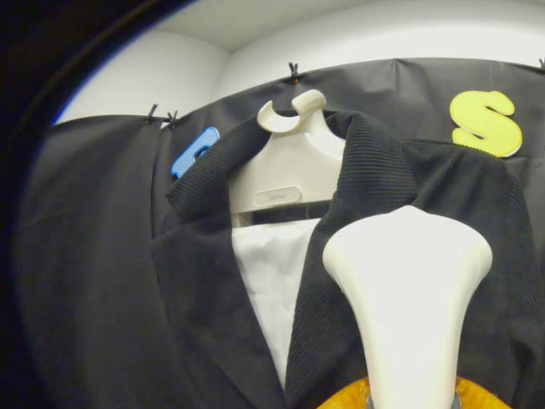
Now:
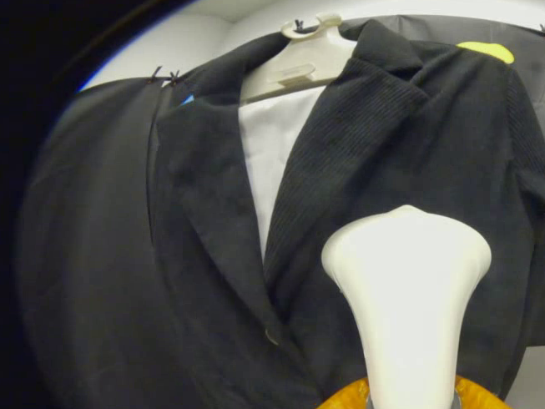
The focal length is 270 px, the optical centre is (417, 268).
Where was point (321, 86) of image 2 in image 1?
[313, 218]
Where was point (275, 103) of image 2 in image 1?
[268, 239]
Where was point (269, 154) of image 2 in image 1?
[273, 296]
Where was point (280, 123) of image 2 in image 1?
[278, 264]
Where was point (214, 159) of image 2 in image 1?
[219, 298]
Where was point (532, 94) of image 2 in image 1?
[533, 150]
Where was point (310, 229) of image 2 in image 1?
[324, 382]
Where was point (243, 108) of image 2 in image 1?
[236, 233]
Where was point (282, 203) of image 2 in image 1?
[296, 363]
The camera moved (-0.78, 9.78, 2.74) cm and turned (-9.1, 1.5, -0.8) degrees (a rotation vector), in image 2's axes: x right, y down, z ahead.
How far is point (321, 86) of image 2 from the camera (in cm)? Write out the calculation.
Match in image 1: (313, 218)
Lens distortion: too large to triangulate
Depth by eye: about 16.3 cm
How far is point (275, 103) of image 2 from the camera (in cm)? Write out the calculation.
Match in image 1: (268, 239)
Lens distortion: too large to triangulate
Depth by eye: about 15.7 cm
